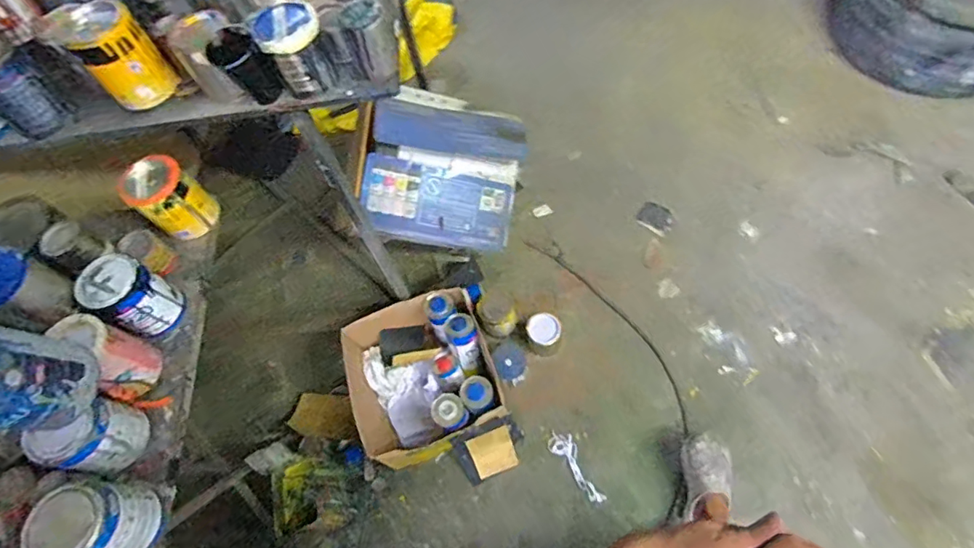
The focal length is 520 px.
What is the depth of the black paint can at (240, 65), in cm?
83.6
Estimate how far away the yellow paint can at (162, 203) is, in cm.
98.9
